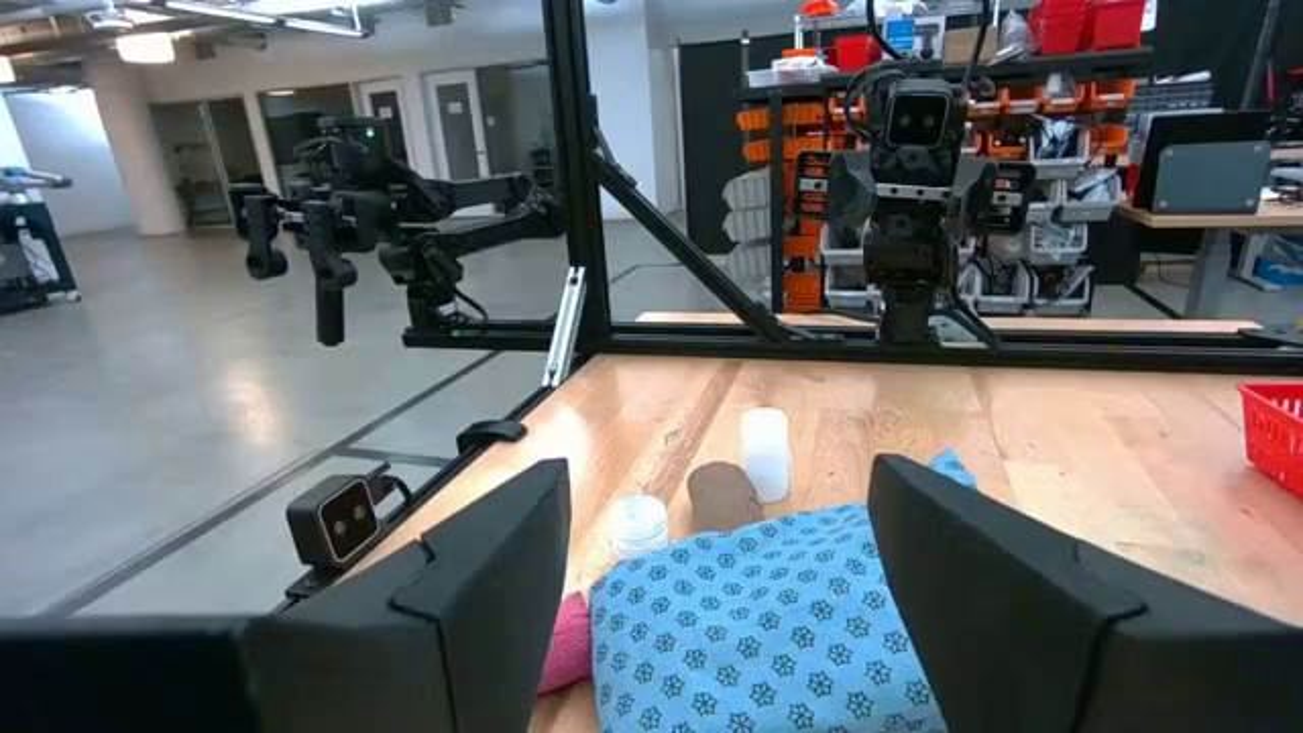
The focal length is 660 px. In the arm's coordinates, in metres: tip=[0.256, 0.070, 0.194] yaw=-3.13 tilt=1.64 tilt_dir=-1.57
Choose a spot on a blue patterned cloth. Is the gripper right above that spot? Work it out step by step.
Blue patterned cloth: at (754, 640)
Spot straight below the gripper: below the image
Error right in the image ≈ 0.021 m
Error up in the image ≈ 0.129 m
Image right, in the arm's axes = (cos(yaw), sin(yaw)) = (cos(-3.13), sin(-3.13)) = (-1.000, -0.012)
Image up, in the arm's axes = (-sin(yaw), cos(yaw)) = (0.012, -1.000)
Move = error right * image right + error up * image up = 0.021 * (-1.000, -0.012) + 0.129 * (0.012, -1.000) = (-0.019, -0.129) m
Goal = tip + move = (0.256, 0.070) + (-0.019, -0.129) = (0.237, -0.059) m
Distance to move = sqrt((-0.019)^2 + (-0.129)^2) = 0.130 m
Lined up (within 0.02 m)? 0.130 >= 0.02, so no
